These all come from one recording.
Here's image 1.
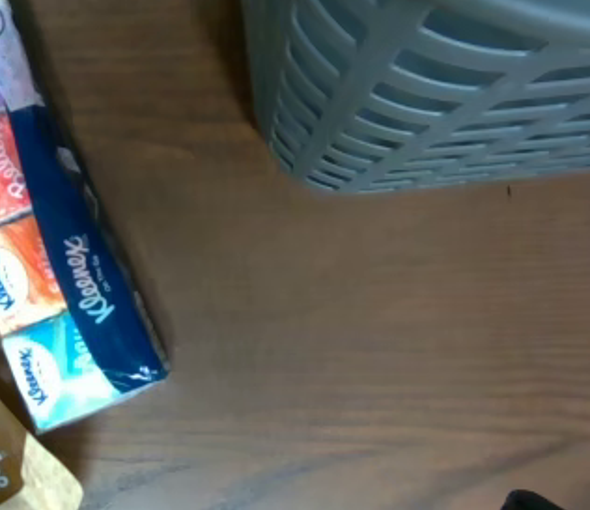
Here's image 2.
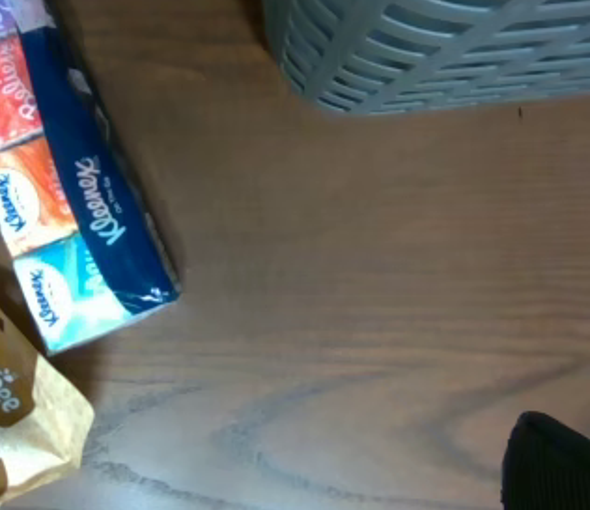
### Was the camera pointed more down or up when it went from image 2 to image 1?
Up.

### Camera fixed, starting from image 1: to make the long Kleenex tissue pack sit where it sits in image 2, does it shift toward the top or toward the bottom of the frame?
Toward the top.

